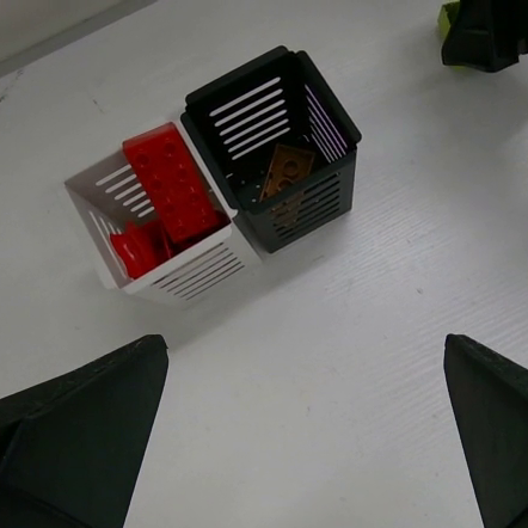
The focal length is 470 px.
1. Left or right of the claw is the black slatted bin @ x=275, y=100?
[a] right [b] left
b
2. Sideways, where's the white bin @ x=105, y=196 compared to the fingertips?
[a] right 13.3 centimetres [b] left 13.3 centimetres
b
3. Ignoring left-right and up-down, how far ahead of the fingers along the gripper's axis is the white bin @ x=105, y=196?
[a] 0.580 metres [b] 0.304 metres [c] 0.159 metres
c
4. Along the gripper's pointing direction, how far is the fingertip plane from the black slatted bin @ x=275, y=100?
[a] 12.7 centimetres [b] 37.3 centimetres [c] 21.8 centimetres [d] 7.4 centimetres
c
